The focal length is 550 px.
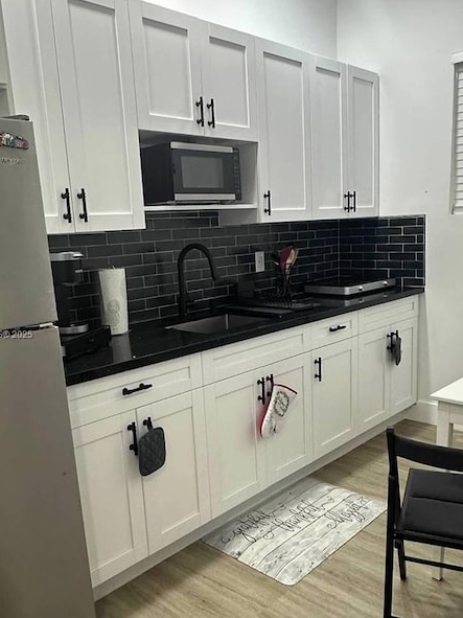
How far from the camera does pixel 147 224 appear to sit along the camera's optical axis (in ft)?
9.36

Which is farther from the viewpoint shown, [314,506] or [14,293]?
[314,506]

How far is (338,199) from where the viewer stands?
347 centimetres

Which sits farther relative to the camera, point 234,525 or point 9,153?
point 234,525

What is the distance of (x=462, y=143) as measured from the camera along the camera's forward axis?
3438 millimetres

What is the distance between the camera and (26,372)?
1.56 m

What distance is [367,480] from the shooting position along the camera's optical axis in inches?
117

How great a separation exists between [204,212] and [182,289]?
1.71ft

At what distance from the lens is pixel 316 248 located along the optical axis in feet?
12.9

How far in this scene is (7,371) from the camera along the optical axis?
1.52 m

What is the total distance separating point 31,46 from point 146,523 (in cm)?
183

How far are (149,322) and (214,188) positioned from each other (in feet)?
2.48

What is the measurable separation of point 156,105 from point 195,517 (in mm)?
1791

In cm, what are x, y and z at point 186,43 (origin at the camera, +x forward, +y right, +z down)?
(252, -20, -119)

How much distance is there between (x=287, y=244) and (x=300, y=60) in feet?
3.68

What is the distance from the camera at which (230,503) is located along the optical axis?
248cm

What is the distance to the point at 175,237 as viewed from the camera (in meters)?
2.99

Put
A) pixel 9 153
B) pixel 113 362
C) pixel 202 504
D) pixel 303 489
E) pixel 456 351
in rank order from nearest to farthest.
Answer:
pixel 9 153 < pixel 113 362 < pixel 202 504 < pixel 303 489 < pixel 456 351

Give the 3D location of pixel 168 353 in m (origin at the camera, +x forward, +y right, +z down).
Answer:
(2.12, -0.24, 0.18)

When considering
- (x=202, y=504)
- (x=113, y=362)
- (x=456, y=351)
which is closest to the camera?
(x=113, y=362)

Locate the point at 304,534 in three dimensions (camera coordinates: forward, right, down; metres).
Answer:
(2.46, 0.34, 1.04)

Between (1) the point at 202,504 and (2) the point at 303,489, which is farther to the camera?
(2) the point at 303,489

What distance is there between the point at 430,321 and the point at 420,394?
1.71 ft
